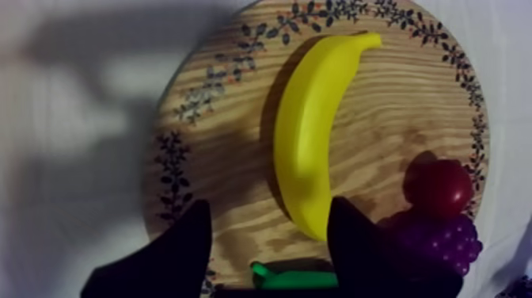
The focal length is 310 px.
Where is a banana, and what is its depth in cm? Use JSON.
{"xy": [325, 70], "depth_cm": 18.6}
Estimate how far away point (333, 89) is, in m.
0.190
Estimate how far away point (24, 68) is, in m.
0.170
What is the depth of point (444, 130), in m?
0.253
